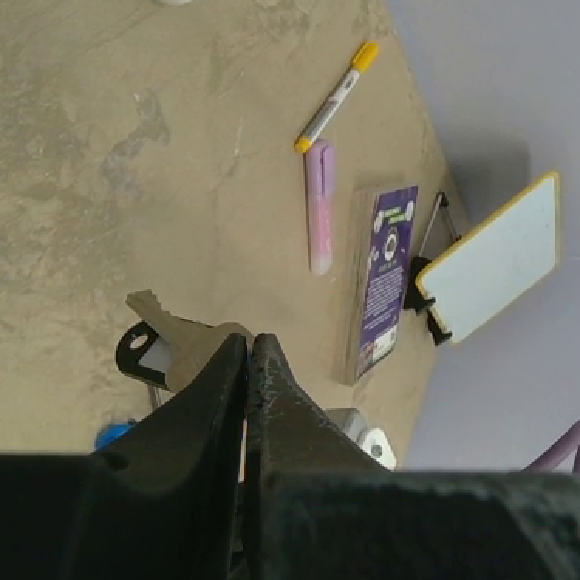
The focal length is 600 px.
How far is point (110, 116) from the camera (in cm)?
30.8
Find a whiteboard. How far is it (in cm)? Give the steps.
Pixel: (509, 252)
Edge pixels: (432, 313), (559, 214)
Span in the image = sqrt((559 - 432)**2 + (313 - 214)**2) = 161 px
Actual span ~ 21.2 cm
Depth = focal length * actual span / span in the image = 600 * 21.2 / 161 = 79.0 cm
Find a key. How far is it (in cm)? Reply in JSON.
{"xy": [192, 341], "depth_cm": 16.1}
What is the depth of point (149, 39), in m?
0.320
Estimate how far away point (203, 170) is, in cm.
38.0
